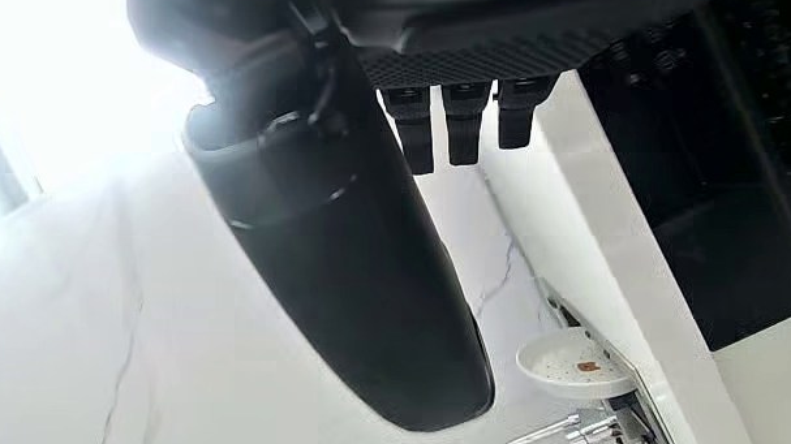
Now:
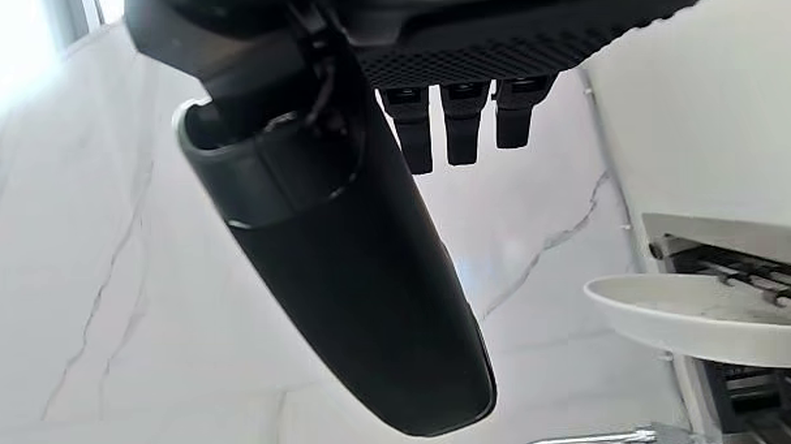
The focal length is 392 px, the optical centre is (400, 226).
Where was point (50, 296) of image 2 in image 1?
[56, 432]
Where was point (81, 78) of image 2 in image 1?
[47, 227]
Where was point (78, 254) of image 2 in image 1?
[79, 388]
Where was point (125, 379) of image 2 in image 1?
out of view
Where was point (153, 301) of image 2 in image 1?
[166, 414]
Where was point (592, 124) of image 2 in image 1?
[495, 208]
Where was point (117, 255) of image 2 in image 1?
[121, 381]
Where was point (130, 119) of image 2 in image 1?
[109, 257]
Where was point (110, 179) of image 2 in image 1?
[98, 314]
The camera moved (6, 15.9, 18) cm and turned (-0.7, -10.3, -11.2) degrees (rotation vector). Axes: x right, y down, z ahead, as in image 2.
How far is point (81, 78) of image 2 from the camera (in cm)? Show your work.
Same point in image 1: (47, 227)
Lens distortion: small
Without the rotation = (47, 227) rotated by (0.7, 10.3, 11.2) degrees = (163, 169)
Shift in y = 169 - 78 = 91 px
Pixels from centre = 169 - 226 = -57 px
Depth = (focal length * move down - pixels from centre * move ahead) / shift = (392 * 15.9 - (-57) * 18) / 91 = (6232.8 - (-1026)) / 91 = 7258.8 / 91 = 79.8 cm
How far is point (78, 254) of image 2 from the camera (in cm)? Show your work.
Same point in image 1: (79, 388)
Lens distortion: small
Without the rotation = (79, 388) rotated by (0.7, 10.3, 11.2) degrees = (163, 313)
Shift in x = 163 - 78 = 85 px
Pixels from centre = 163 - 400 = -237 px
Depth = (focal length * move right - pixels from centre * move ahead) / shift = (392 * 6 - (-237) * 18) / 85 = (2352 - (-4266)) / 85 = 6618 / 85 = 77.9 cm
